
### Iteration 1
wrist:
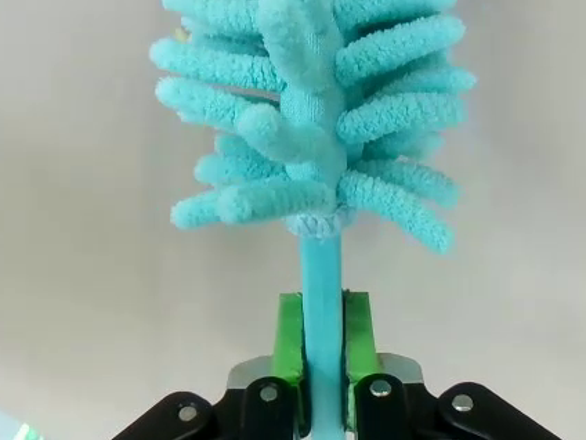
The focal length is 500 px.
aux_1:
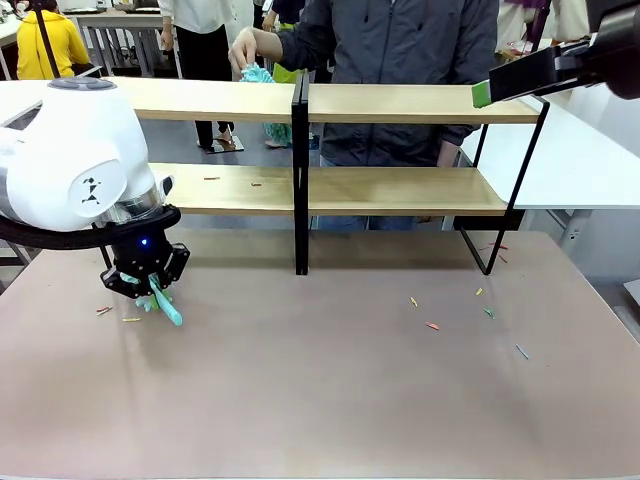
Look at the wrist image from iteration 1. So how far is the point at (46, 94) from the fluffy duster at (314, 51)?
~15.7cm.
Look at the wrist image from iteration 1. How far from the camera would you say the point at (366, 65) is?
~10.9cm.

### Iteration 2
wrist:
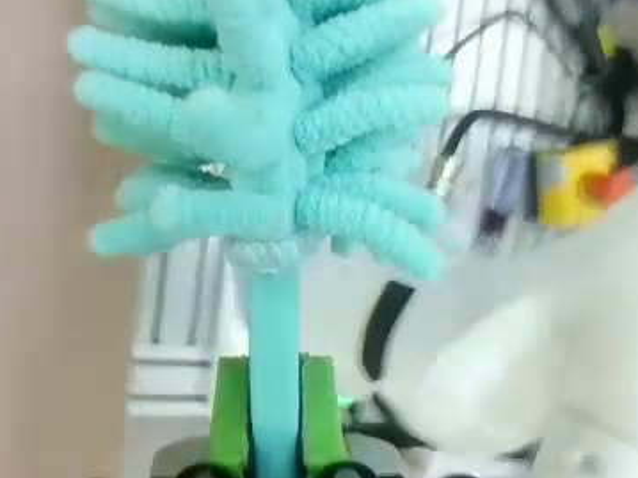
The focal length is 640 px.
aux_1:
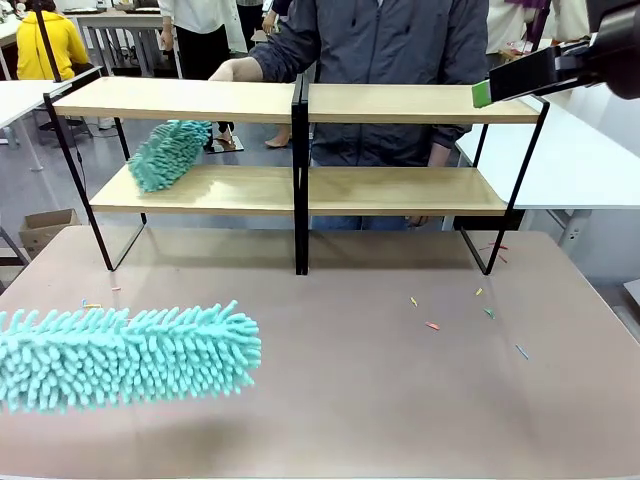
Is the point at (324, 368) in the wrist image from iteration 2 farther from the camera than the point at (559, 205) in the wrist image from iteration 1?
No.
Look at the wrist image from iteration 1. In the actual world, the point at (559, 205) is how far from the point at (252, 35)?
~18.2cm.
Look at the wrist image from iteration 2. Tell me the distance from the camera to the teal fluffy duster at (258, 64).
~10.3cm.
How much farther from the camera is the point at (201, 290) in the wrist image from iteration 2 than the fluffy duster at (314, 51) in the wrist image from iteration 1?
39.8cm.
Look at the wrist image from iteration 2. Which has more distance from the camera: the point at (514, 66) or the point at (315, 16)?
The point at (514, 66).
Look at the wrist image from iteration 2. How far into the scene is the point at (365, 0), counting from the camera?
~11.3cm.
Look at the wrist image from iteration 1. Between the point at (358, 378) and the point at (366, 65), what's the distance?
~7.4cm.
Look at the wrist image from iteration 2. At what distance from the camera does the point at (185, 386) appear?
~50.9cm.
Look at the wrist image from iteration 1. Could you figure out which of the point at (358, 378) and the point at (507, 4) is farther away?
The point at (507, 4).
